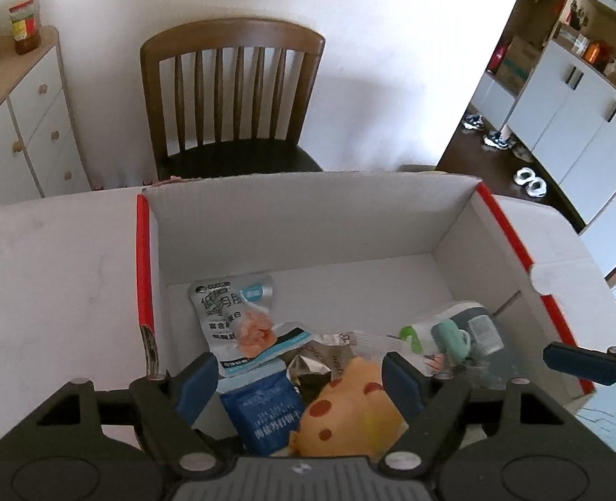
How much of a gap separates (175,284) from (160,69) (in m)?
0.668

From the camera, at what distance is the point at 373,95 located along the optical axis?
1020 millimetres

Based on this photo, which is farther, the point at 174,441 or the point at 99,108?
the point at 99,108

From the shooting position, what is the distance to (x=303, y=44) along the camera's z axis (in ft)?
2.536

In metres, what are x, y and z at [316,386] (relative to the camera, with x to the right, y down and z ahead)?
(0.006, 0.087, 0.214)

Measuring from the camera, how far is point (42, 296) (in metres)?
0.248

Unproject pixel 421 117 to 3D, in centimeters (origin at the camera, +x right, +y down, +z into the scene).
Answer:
(39.9, -47.2, 112.4)

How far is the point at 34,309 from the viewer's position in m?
0.238

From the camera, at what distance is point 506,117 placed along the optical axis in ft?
7.135

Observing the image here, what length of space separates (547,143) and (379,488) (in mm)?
2540

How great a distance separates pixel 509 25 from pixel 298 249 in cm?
297.0

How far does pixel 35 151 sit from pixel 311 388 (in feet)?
2.517

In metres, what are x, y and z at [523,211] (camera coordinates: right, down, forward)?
(0.337, -0.067, 0.472)

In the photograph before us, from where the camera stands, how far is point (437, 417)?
7.2 cm

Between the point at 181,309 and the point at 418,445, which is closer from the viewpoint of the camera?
the point at 418,445

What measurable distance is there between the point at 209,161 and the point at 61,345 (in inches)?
28.88

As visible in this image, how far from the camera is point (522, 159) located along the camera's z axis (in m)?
2.204

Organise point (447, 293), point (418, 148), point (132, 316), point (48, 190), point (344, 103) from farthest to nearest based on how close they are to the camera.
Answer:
1. point (418, 148)
2. point (344, 103)
3. point (48, 190)
4. point (447, 293)
5. point (132, 316)

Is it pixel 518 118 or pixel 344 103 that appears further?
pixel 518 118

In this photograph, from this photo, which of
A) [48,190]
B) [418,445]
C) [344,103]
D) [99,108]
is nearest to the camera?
[418,445]

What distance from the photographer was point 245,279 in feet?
0.965

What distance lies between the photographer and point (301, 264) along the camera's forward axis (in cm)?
31.5

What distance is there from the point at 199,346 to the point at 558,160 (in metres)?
2.416
